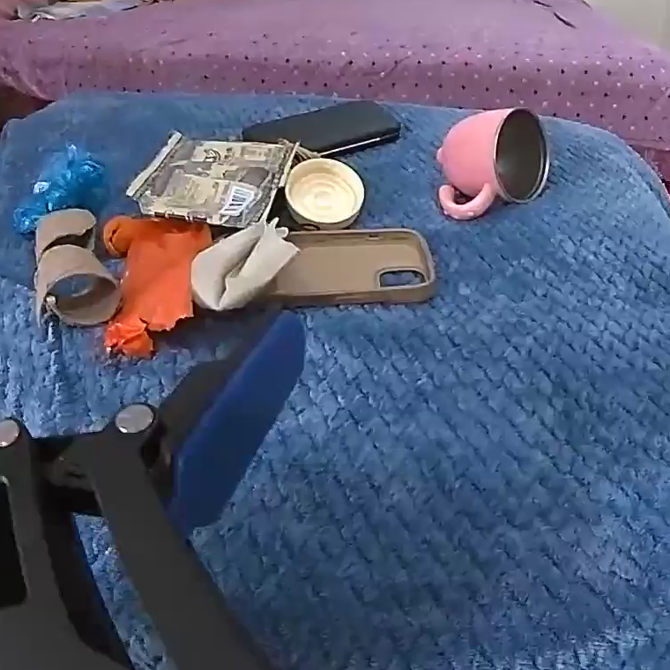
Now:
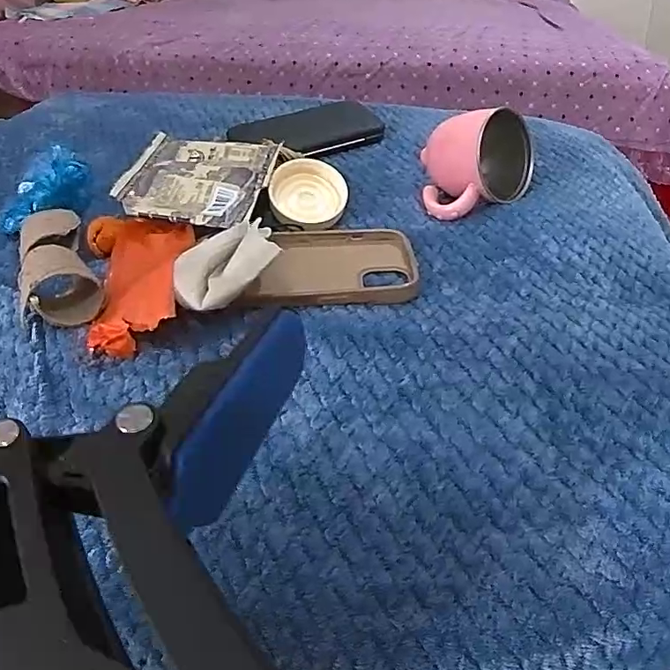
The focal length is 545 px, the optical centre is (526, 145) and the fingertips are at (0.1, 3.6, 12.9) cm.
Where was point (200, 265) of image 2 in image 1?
[217, 265]
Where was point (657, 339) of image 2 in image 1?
out of view
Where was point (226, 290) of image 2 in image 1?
[243, 290]
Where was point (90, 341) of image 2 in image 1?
[107, 341]
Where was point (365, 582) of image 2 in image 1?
[382, 579]
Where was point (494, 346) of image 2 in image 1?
[510, 346]
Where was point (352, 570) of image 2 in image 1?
[369, 568]
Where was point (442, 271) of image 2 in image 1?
[459, 270]
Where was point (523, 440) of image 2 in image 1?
[539, 439]
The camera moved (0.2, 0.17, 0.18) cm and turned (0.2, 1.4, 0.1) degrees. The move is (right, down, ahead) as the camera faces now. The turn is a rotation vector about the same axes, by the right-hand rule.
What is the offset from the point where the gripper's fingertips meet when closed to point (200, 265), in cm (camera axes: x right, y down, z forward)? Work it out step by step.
In image 1: (217, 265)
Lens distortion: too large to triangulate
Depth by eye ≈ 26.4 cm
Right of the camera ≈ -18.5 cm
Down from the camera ≈ 6.9 cm
From the fingertips = (right, down, depth) - fingertips = (-18.5, 6.9, 26.4) - (0.1, 3.6, 12.9) = (-18.6, 3.3, 13.5) cm
Between the fingers? no
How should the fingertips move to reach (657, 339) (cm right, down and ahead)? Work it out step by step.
In image 1: out of view, so can't triangulate
Depth by eye ≈ 29.6 cm
Right of the camera ≈ 7.6 cm
Down from the camera ≈ 11.3 cm
From the fingertips = (right, down, depth) - fingertips = (7.6, 11.3, 29.6) - (0.1, 3.6, 12.9) = (7.5, 7.7, 16.7) cm
Between the fingers? no
